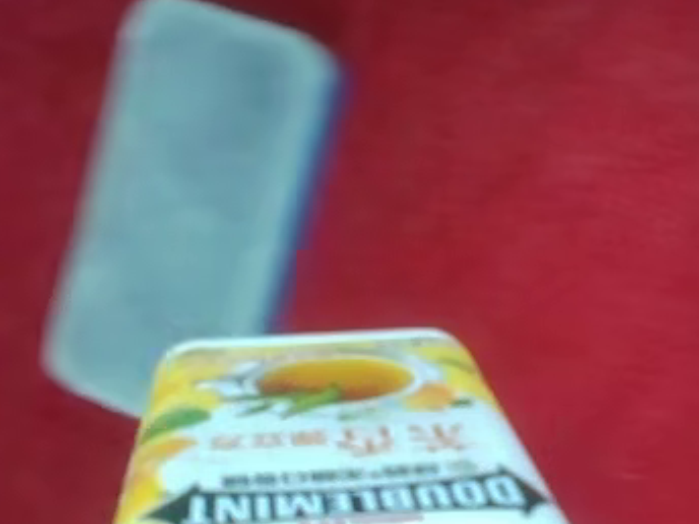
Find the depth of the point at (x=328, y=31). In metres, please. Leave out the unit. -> 0.357
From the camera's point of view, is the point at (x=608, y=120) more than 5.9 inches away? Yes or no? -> yes
